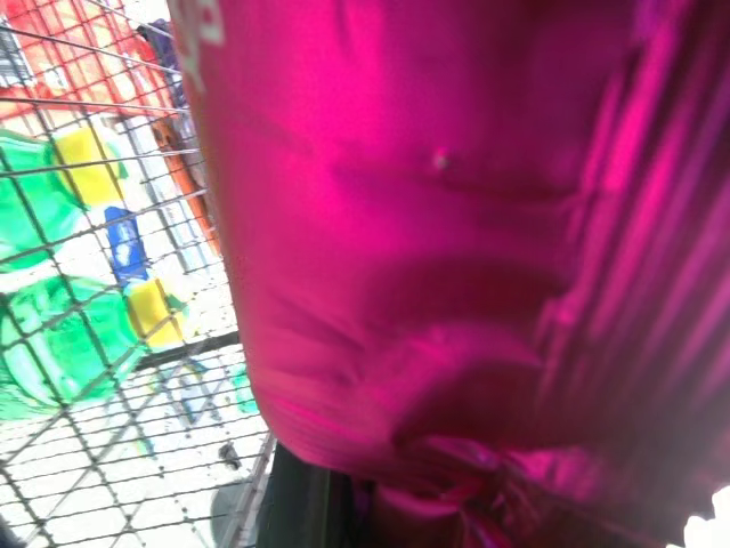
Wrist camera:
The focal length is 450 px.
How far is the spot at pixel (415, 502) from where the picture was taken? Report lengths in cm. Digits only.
6.8
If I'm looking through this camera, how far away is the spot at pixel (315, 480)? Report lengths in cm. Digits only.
6.5
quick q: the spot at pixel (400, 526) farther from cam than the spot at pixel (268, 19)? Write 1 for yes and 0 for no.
1
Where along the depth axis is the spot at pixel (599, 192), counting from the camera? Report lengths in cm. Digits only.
4.8
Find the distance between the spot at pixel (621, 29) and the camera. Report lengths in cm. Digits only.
4.0
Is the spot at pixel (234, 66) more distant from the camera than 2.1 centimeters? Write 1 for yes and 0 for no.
1
